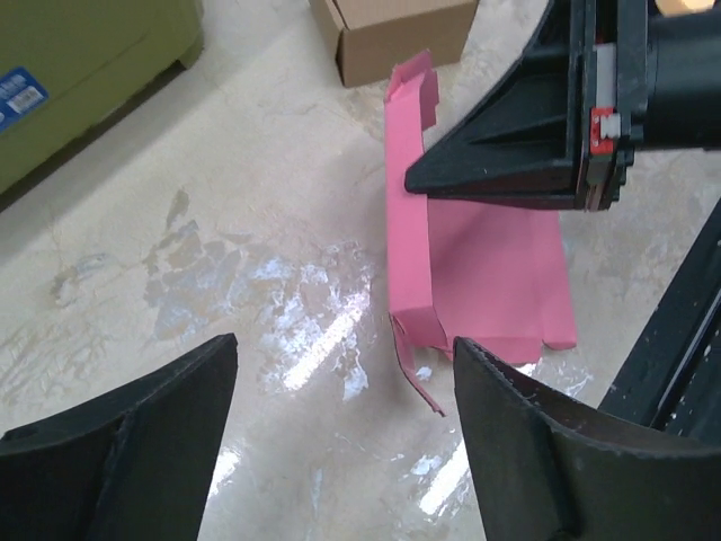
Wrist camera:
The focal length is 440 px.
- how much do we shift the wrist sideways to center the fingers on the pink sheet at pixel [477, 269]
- 3.5 inches to the right
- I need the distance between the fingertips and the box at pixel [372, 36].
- Around 10.8 inches
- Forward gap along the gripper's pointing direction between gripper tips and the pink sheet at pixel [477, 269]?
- Around 5.4 inches
